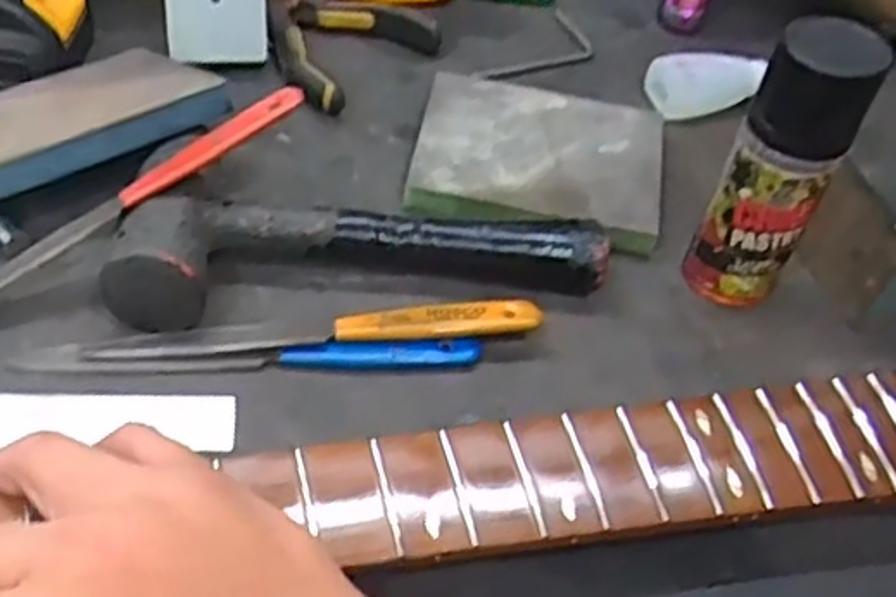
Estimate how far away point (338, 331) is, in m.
0.399
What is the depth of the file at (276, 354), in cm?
40.1
